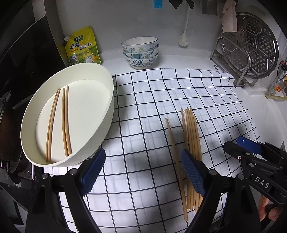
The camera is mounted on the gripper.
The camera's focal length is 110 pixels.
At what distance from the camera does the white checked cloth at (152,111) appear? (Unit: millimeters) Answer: 267 millimeters
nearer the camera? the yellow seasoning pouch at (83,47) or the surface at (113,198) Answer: The surface at (113,198)
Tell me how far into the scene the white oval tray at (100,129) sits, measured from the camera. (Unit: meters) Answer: 0.168 meters
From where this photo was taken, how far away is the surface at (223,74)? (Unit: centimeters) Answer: 31.9 centimeters
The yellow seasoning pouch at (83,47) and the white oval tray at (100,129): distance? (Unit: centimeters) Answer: 35.7 centimeters
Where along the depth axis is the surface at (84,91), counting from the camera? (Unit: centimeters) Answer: 27.2 centimeters
